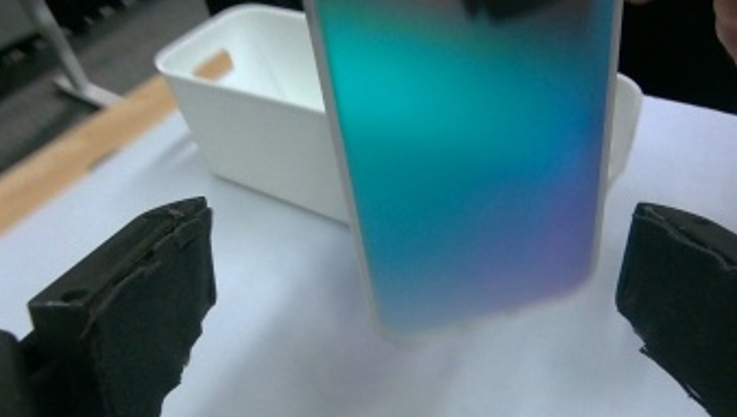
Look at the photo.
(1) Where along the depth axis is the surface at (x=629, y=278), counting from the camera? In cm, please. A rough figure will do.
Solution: 9 cm.
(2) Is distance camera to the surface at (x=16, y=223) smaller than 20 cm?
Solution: No.
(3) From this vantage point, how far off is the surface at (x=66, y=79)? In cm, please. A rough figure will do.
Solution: 170 cm.
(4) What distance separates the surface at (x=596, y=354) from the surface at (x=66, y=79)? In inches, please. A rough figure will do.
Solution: 77 in.
